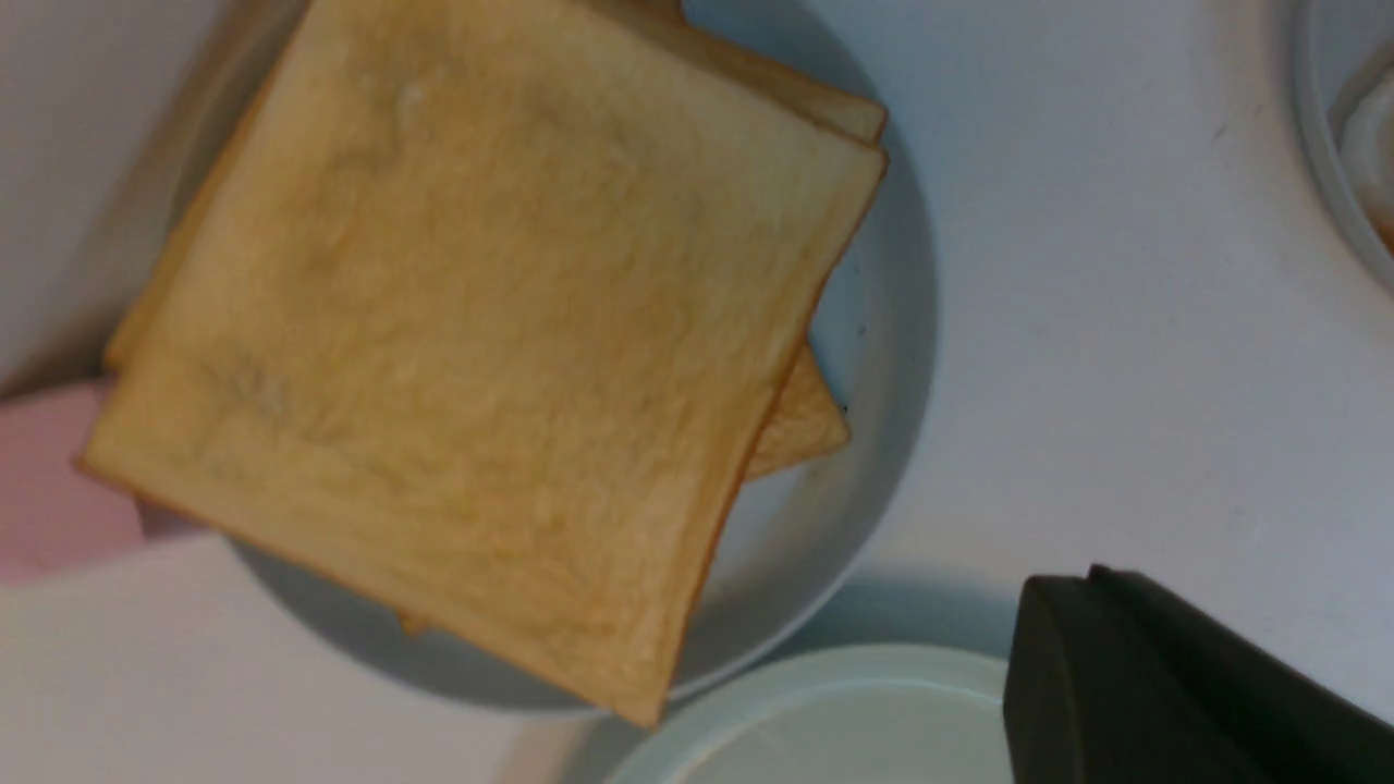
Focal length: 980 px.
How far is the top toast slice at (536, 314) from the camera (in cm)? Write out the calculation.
Actual span: about 14.3 cm
Endpoints: (221, 158), (818, 455)
Span in pixels = sqrt((818 - 221)^2 + (455 - 158)^2) = 667 px
Distance = focal length * actual span / span in pixels = 980 * 14.3 / 667 = 21.0 cm
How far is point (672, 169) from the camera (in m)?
0.202
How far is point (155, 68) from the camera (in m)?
0.261
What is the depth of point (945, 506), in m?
0.254
